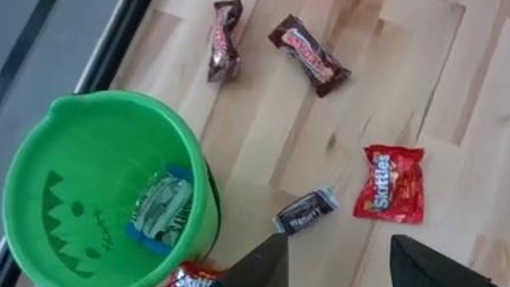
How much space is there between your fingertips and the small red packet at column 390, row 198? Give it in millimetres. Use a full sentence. Right now, the small red packet at column 390, row 198 is 289 millimeters from the gripper tips.
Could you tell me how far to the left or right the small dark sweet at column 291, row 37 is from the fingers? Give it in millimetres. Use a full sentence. Laterally, the small dark sweet at column 291, row 37 lies away from the gripper tips by 27 millimeters left.
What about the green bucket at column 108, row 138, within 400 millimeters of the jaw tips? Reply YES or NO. YES.
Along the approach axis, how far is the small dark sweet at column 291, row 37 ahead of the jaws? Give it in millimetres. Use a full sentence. Depth-wise, along the approach, the small dark sweet at column 291, row 37 lies in front of the fingers by 349 millimeters.
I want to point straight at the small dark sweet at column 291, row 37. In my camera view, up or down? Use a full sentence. In my own camera frame, to point at the small dark sweet at column 291, row 37 I have to go up.
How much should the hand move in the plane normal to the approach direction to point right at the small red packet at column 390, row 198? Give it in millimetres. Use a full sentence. To line the gripper up with the small red packet at column 390, row 198 in its own frame, it should move 75 millimeters right and 91 millimeters down.
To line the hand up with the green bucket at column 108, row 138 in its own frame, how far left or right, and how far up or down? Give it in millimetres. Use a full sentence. Aligning the claw with the green bucket at column 108, row 138 in the gripper's own frame takes 194 millimeters left and 26 millimeters down.
